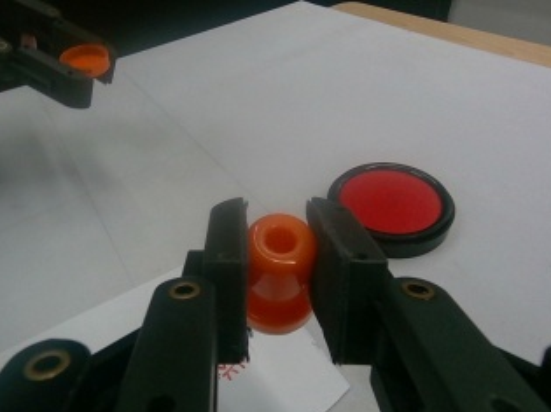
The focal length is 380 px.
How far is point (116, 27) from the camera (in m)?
0.478
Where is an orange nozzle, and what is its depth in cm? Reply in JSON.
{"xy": [86, 56], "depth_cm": 22.3}
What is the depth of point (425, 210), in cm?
20.8
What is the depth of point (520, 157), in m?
0.249
